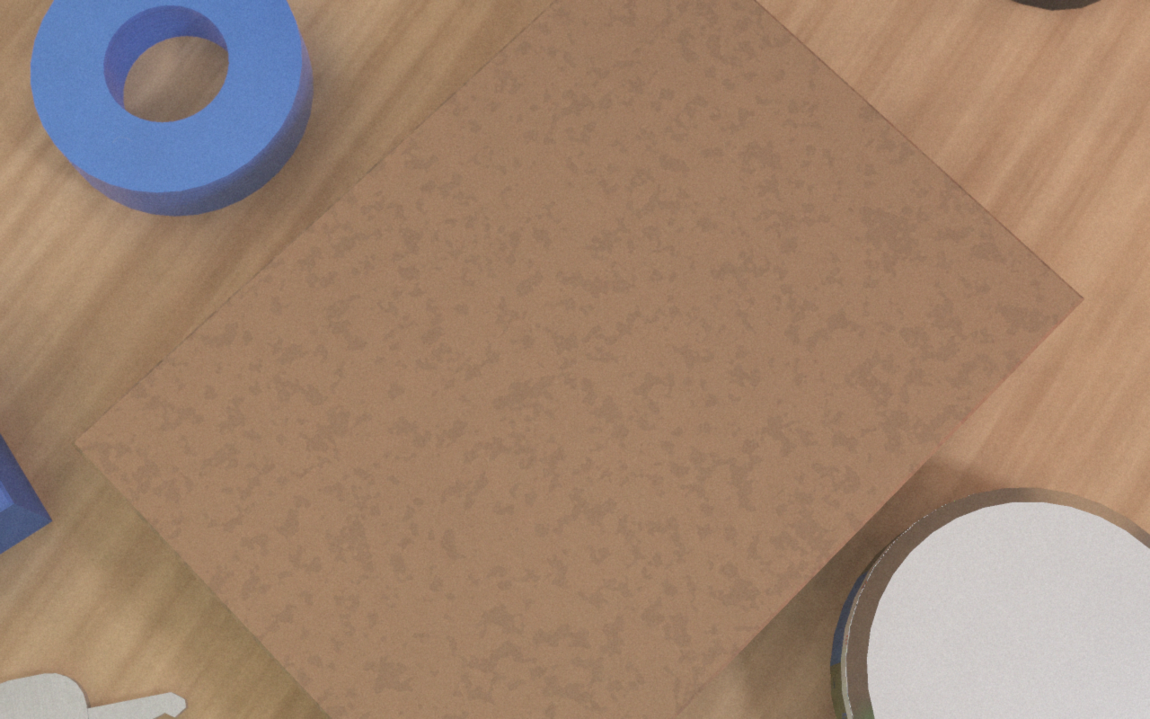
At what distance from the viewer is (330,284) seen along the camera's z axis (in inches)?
15.33

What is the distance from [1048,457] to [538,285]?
0.456 ft

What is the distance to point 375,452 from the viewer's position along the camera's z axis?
380 mm

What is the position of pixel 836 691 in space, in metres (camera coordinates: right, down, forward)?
(0.062, 0.078, 0.400)

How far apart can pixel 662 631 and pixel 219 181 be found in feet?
0.526

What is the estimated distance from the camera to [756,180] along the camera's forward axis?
1.295 ft

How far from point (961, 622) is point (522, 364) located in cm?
11.5

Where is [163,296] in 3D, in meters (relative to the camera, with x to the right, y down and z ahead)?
(-0.106, -0.016, 0.438)

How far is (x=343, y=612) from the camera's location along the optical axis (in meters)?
0.372

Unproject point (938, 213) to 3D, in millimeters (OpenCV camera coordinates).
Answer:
(84, -34, 392)

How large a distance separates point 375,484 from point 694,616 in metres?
0.077

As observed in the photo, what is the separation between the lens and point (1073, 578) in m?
0.385

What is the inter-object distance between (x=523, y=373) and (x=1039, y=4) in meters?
0.179

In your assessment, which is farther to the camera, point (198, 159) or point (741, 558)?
point (198, 159)

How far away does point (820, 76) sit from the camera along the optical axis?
400mm

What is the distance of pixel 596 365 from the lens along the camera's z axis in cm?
38.5

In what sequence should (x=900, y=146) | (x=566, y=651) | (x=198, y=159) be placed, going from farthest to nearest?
1. (x=198, y=159)
2. (x=900, y=146)
3. (x=566, y=651)

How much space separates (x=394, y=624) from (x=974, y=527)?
0.436 feet

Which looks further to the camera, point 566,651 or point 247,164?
point 247,164

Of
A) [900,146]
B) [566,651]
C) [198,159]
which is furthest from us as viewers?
[198,159]

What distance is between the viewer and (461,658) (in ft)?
1.213

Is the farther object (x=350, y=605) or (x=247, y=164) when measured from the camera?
(x=247, y=164)

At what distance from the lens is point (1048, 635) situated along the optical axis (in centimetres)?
38.2
